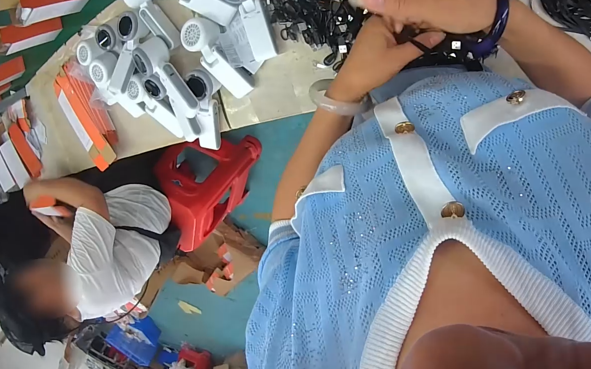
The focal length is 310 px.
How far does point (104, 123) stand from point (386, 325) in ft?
2.372

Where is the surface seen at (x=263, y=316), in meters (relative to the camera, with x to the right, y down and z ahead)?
(-0.030, 0.114, 0.249)

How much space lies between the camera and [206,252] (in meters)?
1.874

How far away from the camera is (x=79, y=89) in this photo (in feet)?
1.889

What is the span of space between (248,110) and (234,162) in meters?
0.730

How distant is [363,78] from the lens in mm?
308

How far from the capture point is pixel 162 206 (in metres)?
1.030

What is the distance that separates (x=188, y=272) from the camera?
6.719 ft

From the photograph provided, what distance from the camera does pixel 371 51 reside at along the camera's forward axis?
11.59 inches

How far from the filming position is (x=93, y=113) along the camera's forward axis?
1.979 feet

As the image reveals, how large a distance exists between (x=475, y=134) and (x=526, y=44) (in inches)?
4.03

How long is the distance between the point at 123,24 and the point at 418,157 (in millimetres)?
565

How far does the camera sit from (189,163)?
157.8cm

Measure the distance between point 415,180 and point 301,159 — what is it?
0.175m

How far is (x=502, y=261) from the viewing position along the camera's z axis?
14.6 centimetres

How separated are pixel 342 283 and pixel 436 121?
148 millimetres

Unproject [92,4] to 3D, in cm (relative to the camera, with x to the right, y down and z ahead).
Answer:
(-49.3, -39.3, 50.8)

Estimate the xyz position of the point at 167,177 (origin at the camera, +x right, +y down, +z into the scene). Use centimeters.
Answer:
(-51.2, -2.1, 115.4)
